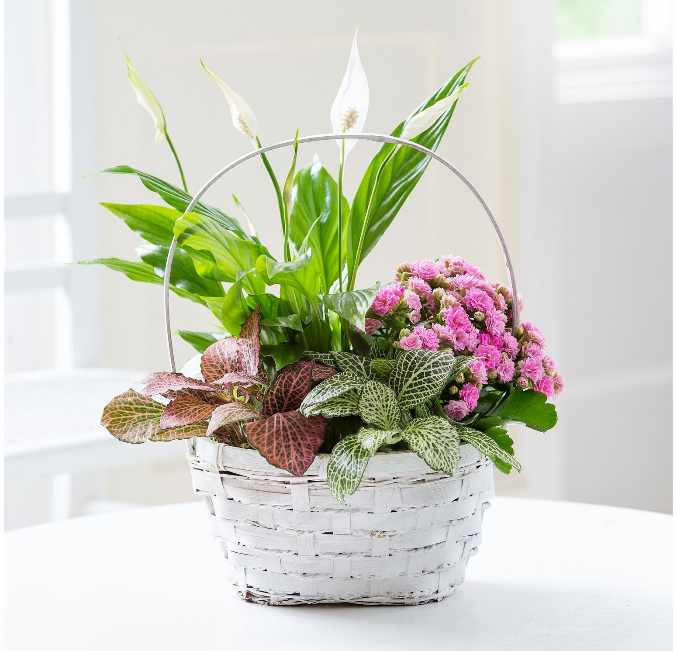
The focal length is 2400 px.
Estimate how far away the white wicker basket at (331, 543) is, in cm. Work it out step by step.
Edges: (192, 486), (495, 493)
True size ≈ 20.0 cm
Size in the image = √((495 − 192)² + (493 − 486)²) = 303 px
Distance = focal length × true size ÷ size in the image = 2400 × 20.0 ÷ 303 = 158.4 cm
